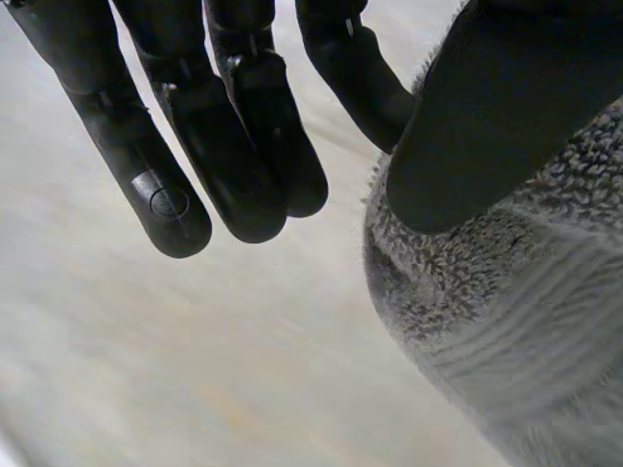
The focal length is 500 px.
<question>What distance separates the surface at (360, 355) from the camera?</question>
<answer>approx. 21 inches</answer>
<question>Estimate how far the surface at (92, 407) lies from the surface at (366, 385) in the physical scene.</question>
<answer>approx. 13 inches</answer>
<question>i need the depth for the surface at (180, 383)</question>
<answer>approx. 23 inches</answer>
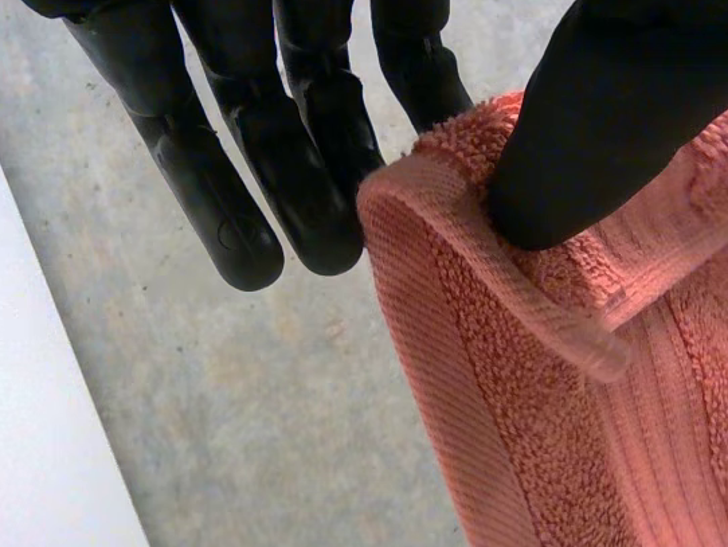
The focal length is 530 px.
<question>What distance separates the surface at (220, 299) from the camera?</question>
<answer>approx. 28 inches</answer>
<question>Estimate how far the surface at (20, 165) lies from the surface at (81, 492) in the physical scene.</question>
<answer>approx. 17 inches</answer>
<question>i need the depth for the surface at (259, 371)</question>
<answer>approx. 28 inches</answer>
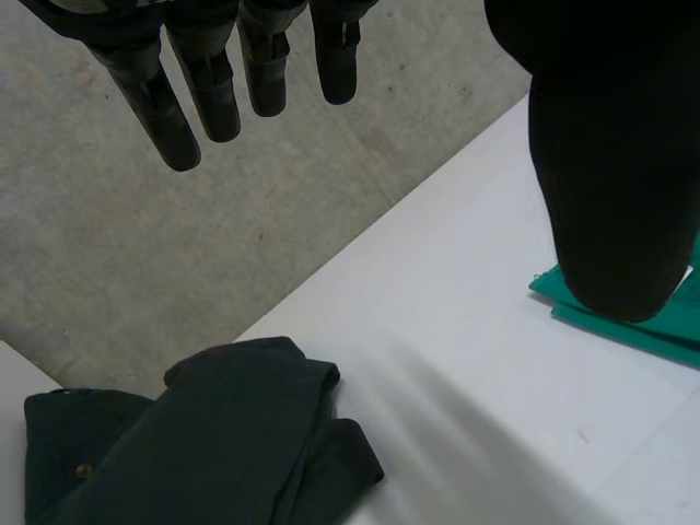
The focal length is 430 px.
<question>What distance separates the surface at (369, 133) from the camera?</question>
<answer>approx. 27 inches</answer>
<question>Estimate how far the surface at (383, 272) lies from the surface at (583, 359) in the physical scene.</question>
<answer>approx. 12 inches</answer>
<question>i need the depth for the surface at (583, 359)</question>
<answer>approx. 10 inches</answer>
